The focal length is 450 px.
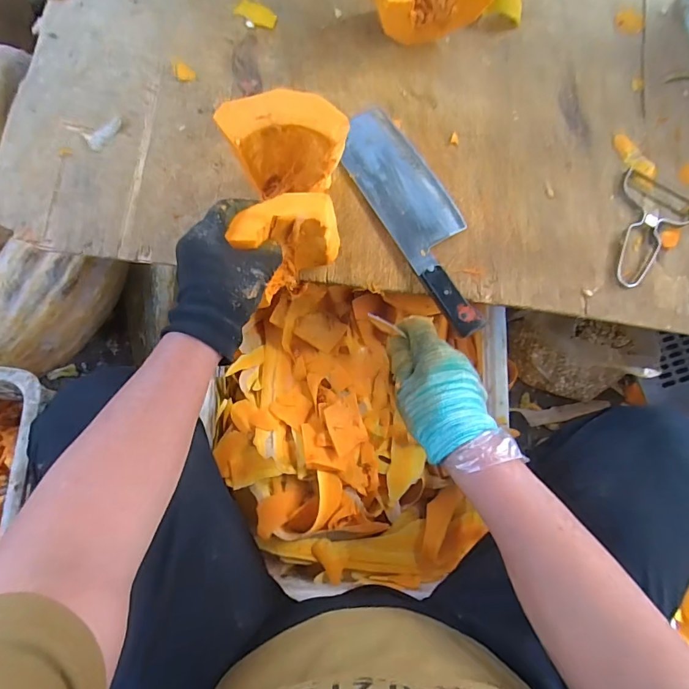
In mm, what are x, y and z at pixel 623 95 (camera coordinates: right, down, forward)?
(322, -288, 522)

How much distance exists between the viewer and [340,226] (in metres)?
0.48

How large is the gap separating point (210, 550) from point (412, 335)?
0.23 metres

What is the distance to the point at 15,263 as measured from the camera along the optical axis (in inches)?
21.36

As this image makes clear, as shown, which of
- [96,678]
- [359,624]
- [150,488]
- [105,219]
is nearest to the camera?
[96,678]

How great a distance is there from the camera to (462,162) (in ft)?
1.65

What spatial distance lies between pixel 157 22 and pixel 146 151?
0.15 metres

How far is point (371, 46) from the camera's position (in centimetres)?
51.7

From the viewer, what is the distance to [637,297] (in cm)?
49.2

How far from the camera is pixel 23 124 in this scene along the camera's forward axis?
470 mm

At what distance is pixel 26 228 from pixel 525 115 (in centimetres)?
55.2

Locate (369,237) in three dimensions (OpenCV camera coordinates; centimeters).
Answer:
(2.6, -11.4, 48.0)

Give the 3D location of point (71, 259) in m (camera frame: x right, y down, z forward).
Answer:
(-0.334, -0.105, 0.554)

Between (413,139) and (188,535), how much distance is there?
44.8 cm

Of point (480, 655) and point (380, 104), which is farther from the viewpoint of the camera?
point (380, 104)

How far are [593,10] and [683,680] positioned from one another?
2.157 feet

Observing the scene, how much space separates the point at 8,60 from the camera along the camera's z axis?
1.726 ft

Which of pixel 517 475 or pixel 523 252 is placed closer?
pixel 517 475

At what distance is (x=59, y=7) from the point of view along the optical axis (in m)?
0.49

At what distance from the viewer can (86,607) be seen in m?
0.23

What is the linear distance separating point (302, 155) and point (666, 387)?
76.5 centimetres

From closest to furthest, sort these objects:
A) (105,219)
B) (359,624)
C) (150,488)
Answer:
(150,488) → (359,624) → (105,219)
